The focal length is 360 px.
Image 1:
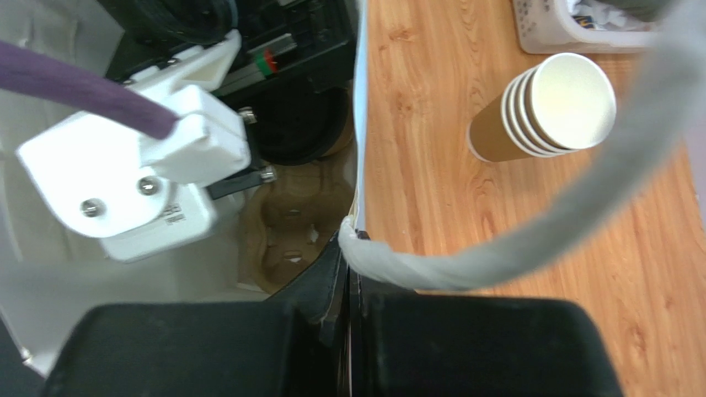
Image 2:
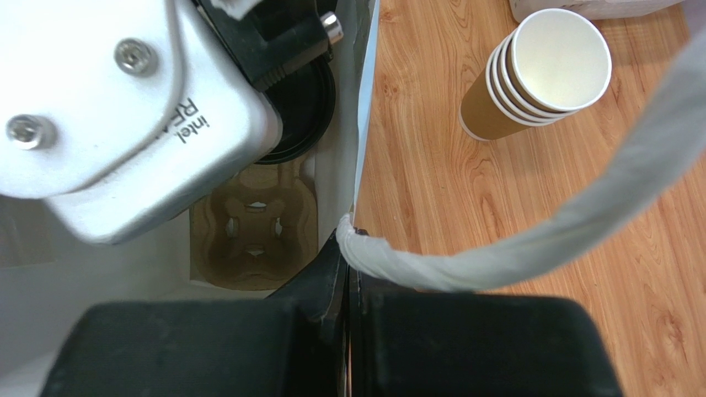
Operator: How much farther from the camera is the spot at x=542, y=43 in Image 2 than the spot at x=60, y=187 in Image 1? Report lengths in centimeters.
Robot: 18.6 centimetres
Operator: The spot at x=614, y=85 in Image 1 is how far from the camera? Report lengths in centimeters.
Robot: 49.7 centimetres
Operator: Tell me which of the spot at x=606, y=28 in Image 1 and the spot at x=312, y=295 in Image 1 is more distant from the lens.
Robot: The spot at x=606, y=28 in Image 1
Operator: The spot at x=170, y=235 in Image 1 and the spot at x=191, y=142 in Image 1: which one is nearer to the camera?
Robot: The spot at x=191, y=142 in Image 1
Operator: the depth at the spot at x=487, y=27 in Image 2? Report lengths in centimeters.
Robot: 43.5 centimetres
